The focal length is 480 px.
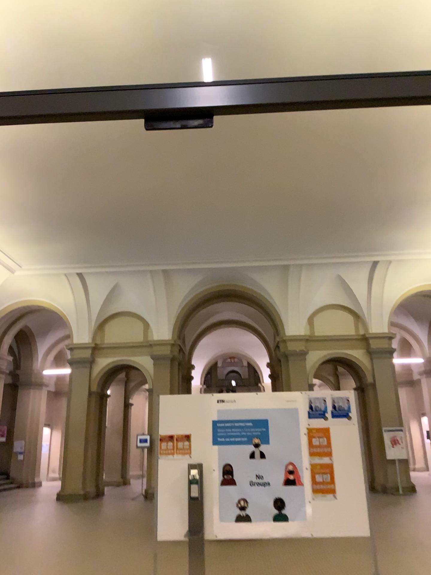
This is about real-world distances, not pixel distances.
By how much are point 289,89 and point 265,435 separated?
11.5 feet

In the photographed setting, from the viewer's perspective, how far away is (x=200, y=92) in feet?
4.42

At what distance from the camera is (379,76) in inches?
53.0

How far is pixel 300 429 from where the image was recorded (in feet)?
13.9

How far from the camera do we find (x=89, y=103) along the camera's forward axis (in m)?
1.35

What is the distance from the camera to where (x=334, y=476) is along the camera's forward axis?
411cm

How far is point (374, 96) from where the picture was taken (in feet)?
4.35

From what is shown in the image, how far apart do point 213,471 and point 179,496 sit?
351 mm

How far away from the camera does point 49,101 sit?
4.48ft

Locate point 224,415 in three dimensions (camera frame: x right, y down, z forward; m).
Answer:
(0.09, 1.21, 4.31)

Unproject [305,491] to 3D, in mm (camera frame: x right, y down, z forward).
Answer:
(776, 1799, 4082)

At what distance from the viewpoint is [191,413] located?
4.34 meters

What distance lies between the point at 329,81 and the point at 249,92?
23 centimetres

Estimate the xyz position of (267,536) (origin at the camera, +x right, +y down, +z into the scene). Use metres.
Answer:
(0.44, 2.13, 3.98)

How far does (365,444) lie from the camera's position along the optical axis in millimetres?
4250

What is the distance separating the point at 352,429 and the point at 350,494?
21.0 inches
